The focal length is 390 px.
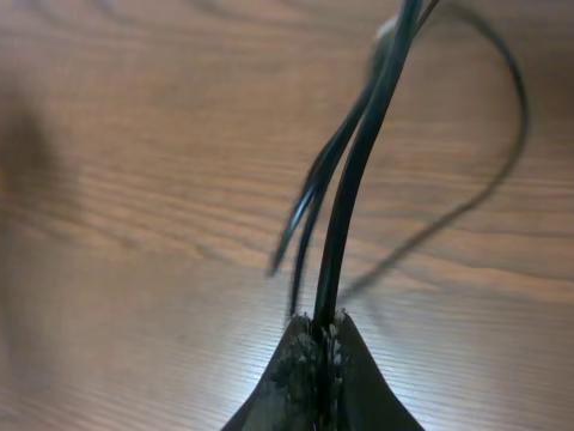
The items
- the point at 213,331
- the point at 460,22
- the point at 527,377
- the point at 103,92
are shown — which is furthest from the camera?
the point at 103,92

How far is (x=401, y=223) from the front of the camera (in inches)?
11.67

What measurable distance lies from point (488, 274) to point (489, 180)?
70mm

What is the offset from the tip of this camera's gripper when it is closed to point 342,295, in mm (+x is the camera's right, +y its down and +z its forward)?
(38, 29, 212)

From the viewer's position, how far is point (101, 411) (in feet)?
1.229

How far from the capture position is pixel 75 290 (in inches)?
15.42

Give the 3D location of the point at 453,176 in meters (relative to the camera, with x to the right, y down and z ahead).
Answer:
(0.127, -0.030, 0.286)

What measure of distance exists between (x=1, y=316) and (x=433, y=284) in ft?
1.409

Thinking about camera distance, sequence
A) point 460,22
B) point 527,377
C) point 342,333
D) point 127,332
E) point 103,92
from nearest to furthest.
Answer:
point 342,333 < point 527,377 < point 460,22 < point 127,332 < point 103,92

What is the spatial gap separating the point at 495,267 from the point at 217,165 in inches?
9.53

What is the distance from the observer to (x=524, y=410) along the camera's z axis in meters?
0.261

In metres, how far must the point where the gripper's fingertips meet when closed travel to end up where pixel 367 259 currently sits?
0.216

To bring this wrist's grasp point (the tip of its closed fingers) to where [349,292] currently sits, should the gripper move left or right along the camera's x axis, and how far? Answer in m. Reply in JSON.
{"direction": "right", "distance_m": 0.043}

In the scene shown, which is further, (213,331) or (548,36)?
(213,331)

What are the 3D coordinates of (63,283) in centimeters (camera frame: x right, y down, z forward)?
(-21.9, 6.7, 39.7)

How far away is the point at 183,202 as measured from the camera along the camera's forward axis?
1.178ft

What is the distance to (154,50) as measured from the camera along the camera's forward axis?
380mm

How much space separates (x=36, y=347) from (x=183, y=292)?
0.177 m

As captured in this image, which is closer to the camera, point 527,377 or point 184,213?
point 527,377

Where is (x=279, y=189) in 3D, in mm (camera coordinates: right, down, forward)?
(-6, -22, 330)

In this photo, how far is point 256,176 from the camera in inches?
13.30

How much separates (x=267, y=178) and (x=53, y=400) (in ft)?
0.997

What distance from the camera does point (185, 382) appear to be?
34.7cm

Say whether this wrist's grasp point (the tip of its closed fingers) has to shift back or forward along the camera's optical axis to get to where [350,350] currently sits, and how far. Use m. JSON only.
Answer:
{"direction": "back", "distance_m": 0.019}

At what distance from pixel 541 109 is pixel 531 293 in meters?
0.134

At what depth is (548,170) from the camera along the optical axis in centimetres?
26.5

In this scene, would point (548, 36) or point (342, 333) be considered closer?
point (342, 333)
